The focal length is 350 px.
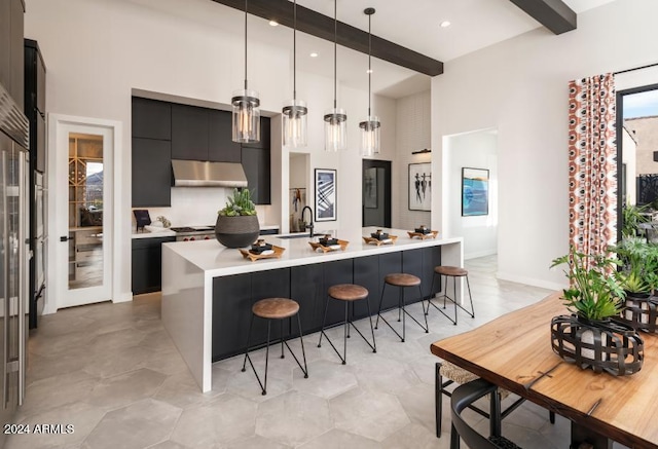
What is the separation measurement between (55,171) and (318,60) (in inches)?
165

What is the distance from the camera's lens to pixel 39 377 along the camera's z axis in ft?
8.54

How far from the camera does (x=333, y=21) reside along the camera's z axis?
466cm

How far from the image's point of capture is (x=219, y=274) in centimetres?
241

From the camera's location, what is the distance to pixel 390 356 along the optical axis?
2963 millimetres

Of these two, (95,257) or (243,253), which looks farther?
(95,257)

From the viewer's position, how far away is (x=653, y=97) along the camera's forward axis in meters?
4.17

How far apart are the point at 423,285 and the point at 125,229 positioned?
390cm

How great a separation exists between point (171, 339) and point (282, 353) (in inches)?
44.9

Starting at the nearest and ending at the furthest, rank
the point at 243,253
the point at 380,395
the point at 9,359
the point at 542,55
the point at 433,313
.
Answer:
the point at 9,359 → the point at 380,395 → the point at 243,253 → the point at 433,313 → the point at 542,55

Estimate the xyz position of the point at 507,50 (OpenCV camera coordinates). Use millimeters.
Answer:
(2780, -2708, 5445)

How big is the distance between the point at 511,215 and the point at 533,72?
2.14m

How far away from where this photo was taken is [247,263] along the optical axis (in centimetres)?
262

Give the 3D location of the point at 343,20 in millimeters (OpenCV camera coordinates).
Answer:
(202, -2770, 4730)

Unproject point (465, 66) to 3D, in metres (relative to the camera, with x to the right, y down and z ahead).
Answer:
(2.34, -2.72, 6.01)

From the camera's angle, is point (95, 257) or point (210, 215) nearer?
point (95, 257)

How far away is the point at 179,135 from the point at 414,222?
5.24 meters

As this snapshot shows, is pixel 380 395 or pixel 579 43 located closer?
pixel 380 395

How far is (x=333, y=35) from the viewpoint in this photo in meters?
4.71

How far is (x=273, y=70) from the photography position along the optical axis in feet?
19.0

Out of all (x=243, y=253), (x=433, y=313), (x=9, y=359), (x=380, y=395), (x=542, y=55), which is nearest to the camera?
(x=9, y=359)

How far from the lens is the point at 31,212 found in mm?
3367

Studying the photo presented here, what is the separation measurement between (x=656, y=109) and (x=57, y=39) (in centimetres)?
716
